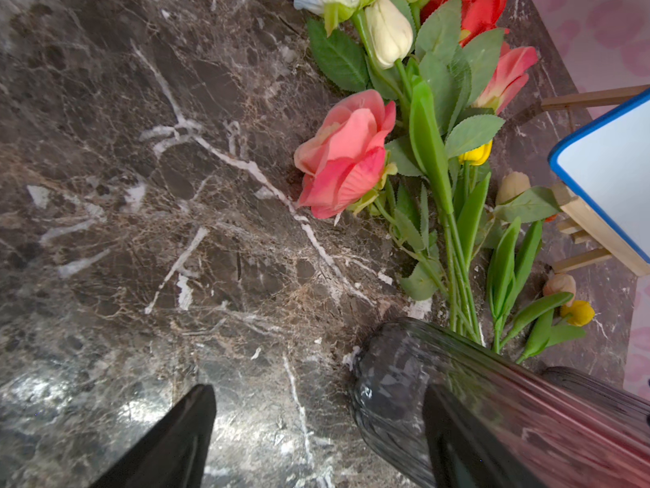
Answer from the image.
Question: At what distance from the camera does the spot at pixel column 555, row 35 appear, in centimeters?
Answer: 44.3 cm.

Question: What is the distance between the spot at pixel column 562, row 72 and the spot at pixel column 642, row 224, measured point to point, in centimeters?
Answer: 27.4 cm.

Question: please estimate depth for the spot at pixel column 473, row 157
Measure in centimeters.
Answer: 25.5 cm.

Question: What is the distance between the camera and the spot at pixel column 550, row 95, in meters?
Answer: 0.411 m.

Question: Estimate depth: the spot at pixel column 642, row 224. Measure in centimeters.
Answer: 28.9 cm.

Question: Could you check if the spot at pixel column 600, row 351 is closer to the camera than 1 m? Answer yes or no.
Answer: Yes.

